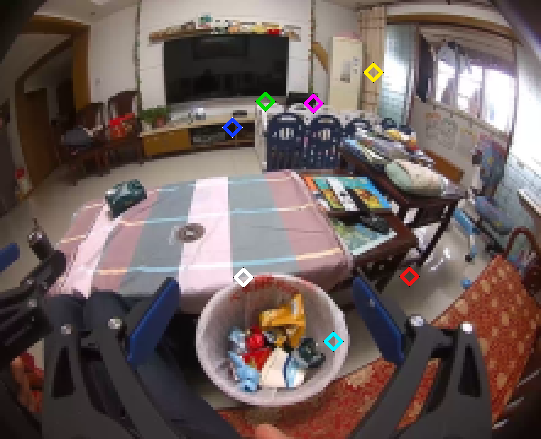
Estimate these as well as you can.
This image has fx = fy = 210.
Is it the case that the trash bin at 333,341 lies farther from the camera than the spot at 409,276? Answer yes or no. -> No.
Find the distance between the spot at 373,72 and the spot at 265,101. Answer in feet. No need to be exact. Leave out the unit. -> 5
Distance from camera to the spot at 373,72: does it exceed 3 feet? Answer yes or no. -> Yes.
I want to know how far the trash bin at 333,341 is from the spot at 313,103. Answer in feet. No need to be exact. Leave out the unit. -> 10
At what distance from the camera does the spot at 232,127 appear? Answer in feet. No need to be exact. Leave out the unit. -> 8
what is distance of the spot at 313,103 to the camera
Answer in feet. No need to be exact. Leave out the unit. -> 9
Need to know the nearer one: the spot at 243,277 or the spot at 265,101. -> spot at 243,277
